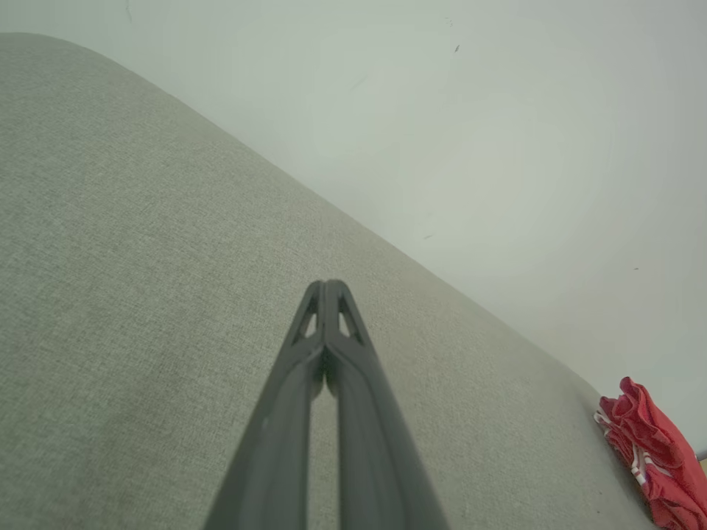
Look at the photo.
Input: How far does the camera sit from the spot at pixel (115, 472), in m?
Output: around 0.132 m
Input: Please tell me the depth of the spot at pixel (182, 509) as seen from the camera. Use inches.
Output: around 5.5 in
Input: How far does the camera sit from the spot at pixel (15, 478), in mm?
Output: around 112 mm
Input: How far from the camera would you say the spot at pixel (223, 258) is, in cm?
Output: around 24.5 cm
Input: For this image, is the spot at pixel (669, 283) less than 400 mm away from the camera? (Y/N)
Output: N
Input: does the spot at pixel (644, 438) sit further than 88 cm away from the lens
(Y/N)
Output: N
